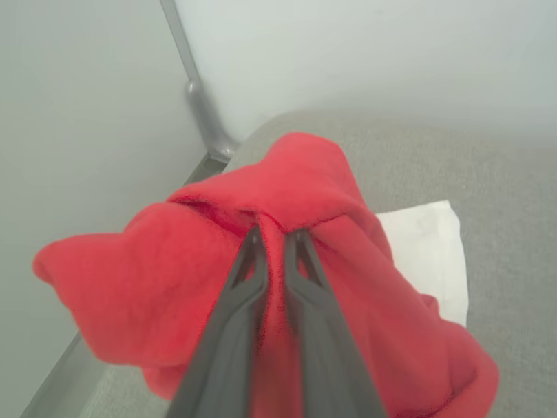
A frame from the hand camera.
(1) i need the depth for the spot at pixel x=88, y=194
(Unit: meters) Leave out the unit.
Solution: 0.515
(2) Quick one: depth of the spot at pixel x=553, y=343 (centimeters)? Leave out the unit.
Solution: 21.8
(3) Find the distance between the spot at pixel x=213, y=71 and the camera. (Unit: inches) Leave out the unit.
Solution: 27.2
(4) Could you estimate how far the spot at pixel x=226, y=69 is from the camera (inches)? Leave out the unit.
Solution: 26.6
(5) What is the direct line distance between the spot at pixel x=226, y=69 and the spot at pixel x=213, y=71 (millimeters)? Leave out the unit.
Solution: 32
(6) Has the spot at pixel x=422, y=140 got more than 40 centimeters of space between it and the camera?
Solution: No.
